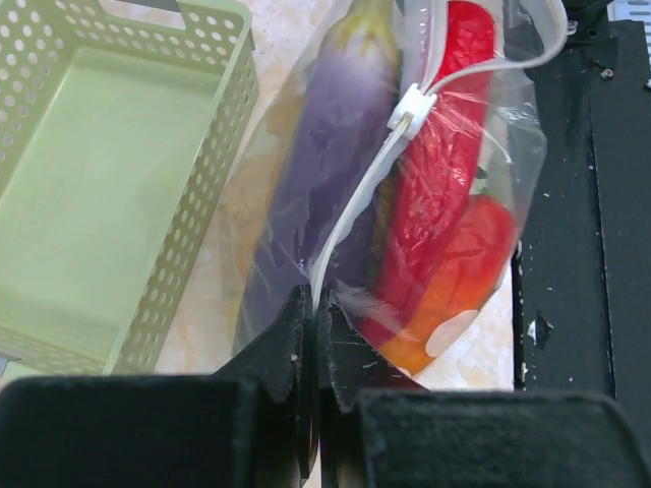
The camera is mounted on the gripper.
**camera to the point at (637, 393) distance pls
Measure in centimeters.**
~31 centimeters

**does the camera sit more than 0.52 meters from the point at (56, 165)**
no

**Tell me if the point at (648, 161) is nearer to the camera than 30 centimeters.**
no

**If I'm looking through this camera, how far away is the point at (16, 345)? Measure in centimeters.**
~30 centimeters

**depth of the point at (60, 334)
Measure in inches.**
~14 inches

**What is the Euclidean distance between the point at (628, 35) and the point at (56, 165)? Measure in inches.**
~20 inches

